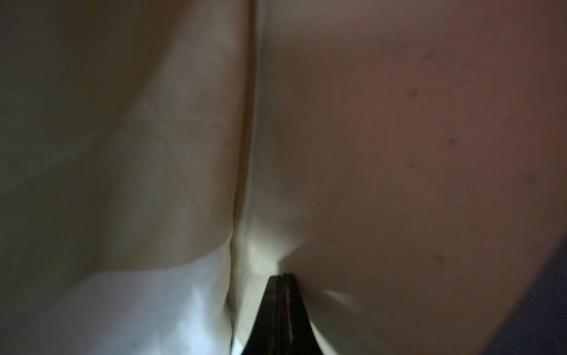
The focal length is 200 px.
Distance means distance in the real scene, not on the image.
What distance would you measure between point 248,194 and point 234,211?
0.02 metres

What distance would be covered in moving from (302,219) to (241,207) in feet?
0.14

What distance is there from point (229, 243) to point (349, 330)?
3.01 inches

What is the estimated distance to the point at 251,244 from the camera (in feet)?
0.37

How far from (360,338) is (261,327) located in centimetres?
4.2

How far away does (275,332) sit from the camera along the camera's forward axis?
0.06m

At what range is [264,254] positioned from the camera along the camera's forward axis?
0.349ft

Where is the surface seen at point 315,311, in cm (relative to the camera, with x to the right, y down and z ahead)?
(1.6, 5.8, 9.0)

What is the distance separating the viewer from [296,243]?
9.2cm

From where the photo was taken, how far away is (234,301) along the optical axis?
0.438ft

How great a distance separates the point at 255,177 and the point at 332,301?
63mm

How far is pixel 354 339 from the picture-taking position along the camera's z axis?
79 mm

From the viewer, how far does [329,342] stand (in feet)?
0.29

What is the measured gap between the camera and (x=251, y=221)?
4.36 inches

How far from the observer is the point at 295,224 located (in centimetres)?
9.1

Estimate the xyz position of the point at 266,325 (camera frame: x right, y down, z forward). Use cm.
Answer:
(-0.4, 4.6, 6.5)

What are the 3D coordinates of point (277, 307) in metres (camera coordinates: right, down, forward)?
(-0.001, 0.046, 0.073)
